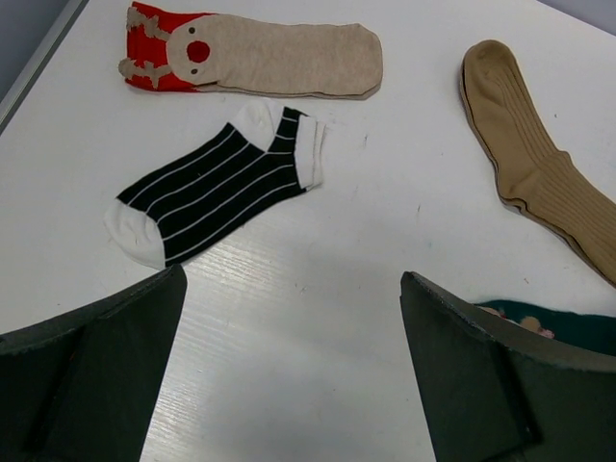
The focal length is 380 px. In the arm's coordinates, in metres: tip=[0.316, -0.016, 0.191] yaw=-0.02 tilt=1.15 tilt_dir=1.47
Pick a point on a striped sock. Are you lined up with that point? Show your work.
Striped sock: pixel (218, 189)
Spot straight below the gripper: (261, 308)
Gap right in the image ~ -0.043 m
Gap up in the image ~ 0.101 m
Image right, in the arm's axes = (cos(yaw), sin(yaw)) = (cos(-0.02), sin(-0.02)) = (1.000, -0.020)
Image up, in the arm's axes = (-sin(yaw), cos(yaw)) = (0.020, 1.000)
Move = gap right * image right + gap up * image up = -0.043 * (1.000, -0.020) + 0.101 * (0.020, 1.000) = (-0.041, 0.102) m
Target = tip + move = (0.316, -0.016) + (-0.041, 0.102) = (0.275, 0.086) m
Distance to move = sqrt((-0.041)**2 + 0.102**2) = 0.110 m
Lined up (within 0.02 m)? 0.110 >= 0.02, so no
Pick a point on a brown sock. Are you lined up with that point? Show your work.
Brown sock: pixel (539, 172)
Spot straight below the gripper: (261, 308)
Gap right in the image ~ 0.275 m
Gap up in the image ~ 0.141 m
Image right, in the arm's axes = (cos(yaw), sin(yaw)) = (cos(-0.02), sin(-0.02)) = (1.000, -0.020)
Image up, in the arm's axes = (-sin(yaw), cos(yaw)) = (0.020, 1.000)
Move = gap right * image right + gap up * image up = 0.275 * (1.000, -0.020) + 0.141 * (0.020, 1.000) = (0.278, 0.135) m
Target = tip + move = (0.316, -0.016) + (0.278, 0.135) = (0.594, 0.119) m
Distance to move = sqrt(0.278**2 + 0.135**2) = 0.309 m
Lined up (within 0.02 m)? 0.309 >= 0.02, so no
